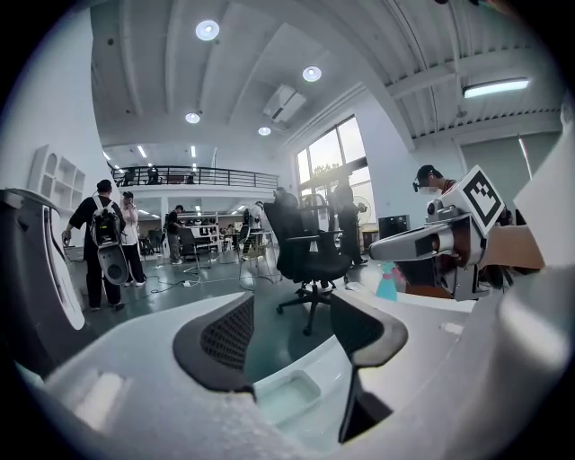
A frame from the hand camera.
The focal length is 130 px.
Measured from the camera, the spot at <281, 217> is 1.24m away.
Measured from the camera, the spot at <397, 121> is 1.54m away.
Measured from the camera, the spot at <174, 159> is 5.14m away.
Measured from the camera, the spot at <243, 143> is 5.73m away.
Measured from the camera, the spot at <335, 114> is 3.92m away.
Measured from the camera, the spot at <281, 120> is 5.01m away.
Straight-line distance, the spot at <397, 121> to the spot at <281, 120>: 4.96m.
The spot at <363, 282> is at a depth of 1.66m.
